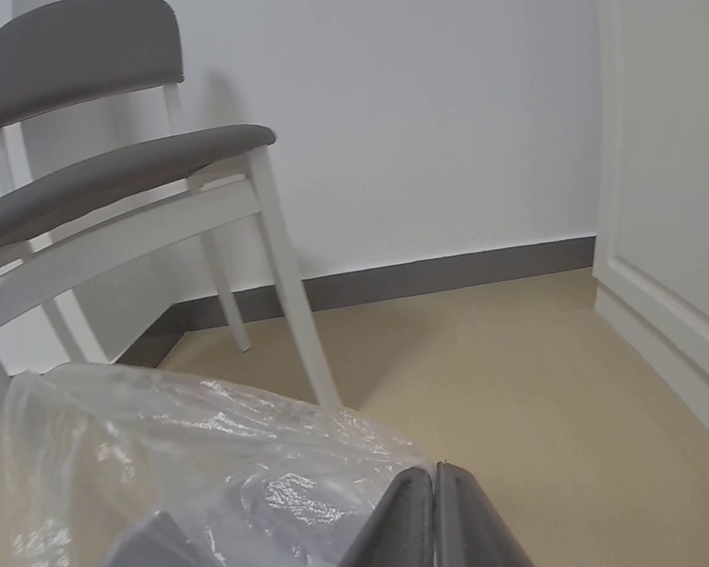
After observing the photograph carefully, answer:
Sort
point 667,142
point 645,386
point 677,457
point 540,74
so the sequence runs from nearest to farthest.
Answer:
point 677,457, point 667,142, point 645,386, point 540,74

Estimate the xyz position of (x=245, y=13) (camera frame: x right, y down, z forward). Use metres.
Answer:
(-0.263, -0.576, 0.615)

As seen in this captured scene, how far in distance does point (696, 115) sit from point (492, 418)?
512 millimetres

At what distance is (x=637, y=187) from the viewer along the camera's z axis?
15.78 inches

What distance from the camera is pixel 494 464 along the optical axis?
0.38m

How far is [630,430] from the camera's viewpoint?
0.34 m

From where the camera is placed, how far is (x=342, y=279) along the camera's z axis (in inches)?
33.60

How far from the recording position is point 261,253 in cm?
84.7

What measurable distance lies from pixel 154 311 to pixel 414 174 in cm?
74.1

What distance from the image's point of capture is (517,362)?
0.54 m

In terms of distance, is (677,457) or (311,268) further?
(311,268)

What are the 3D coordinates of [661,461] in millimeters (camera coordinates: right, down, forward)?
(388, 237, 284)

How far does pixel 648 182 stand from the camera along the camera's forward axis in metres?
0.37

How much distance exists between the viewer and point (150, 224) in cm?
30.5

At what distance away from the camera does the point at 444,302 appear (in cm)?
79.5

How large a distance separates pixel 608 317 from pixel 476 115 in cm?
52.6

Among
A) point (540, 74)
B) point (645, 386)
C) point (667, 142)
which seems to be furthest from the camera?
point (540, 74)

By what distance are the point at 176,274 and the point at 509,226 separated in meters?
0.88

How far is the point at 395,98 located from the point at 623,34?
17.98 inches

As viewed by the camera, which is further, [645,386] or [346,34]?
[346,34]

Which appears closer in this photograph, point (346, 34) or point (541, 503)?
point (541, 503)

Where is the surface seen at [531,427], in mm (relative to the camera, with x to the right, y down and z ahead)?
(248, 210, 411)

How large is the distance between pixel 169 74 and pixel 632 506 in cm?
98.5
